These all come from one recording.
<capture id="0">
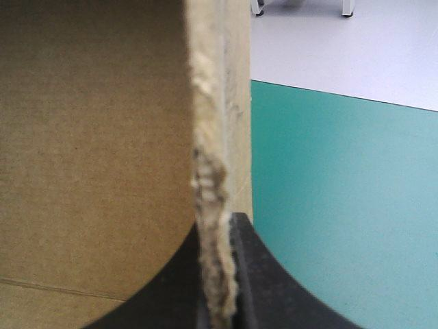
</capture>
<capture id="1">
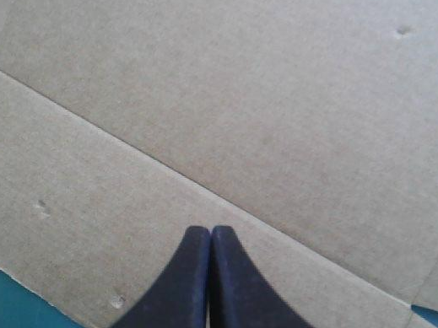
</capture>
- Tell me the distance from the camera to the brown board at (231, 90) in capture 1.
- approximately 0.231 meters
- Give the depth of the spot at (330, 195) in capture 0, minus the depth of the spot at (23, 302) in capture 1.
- 0.226 meters
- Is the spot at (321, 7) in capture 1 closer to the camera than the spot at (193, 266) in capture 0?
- no
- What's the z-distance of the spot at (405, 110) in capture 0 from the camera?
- approximately 0.529 meters
